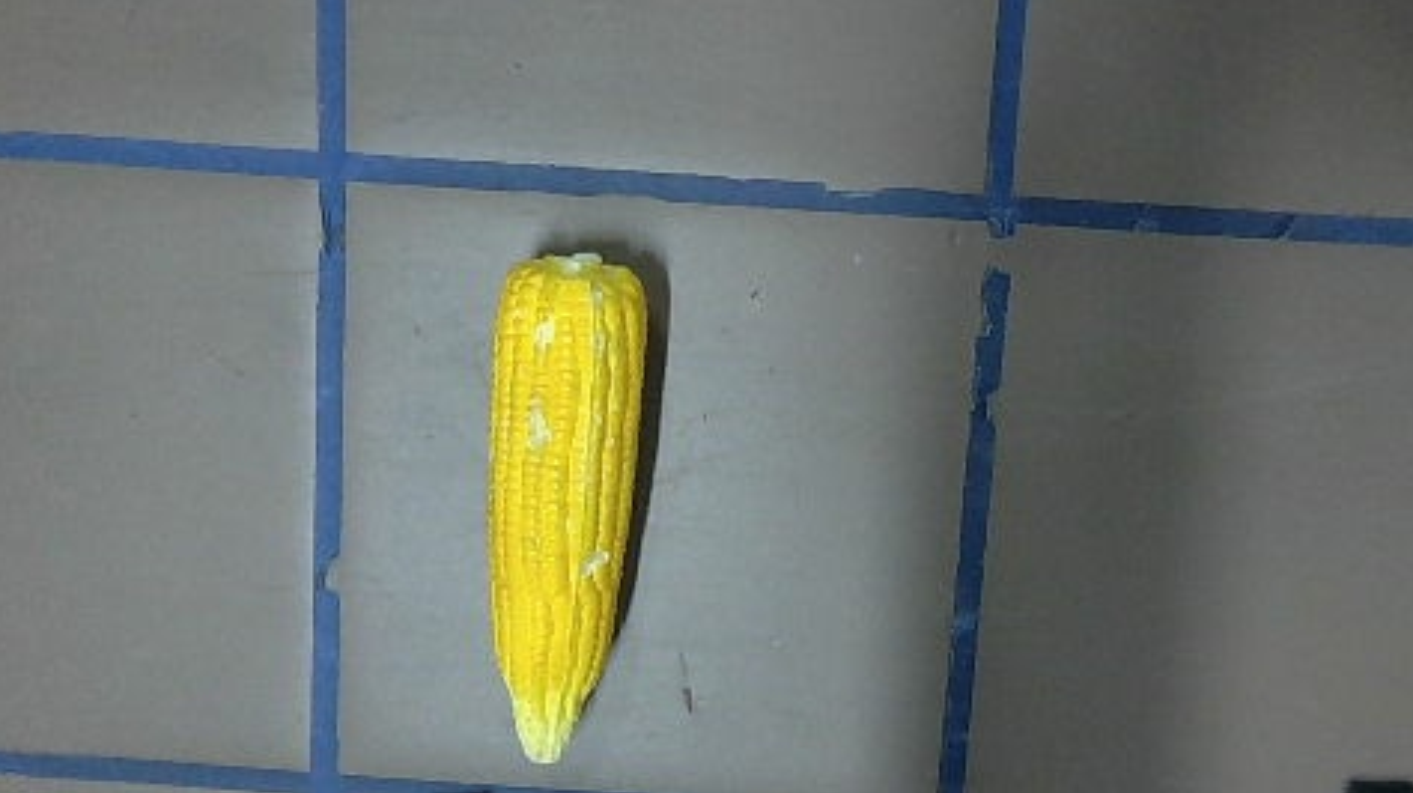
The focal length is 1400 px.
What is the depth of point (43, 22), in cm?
47.6
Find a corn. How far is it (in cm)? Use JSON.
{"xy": [570, 326], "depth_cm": 43.8}
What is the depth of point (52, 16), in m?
0.48
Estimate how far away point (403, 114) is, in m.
0.48
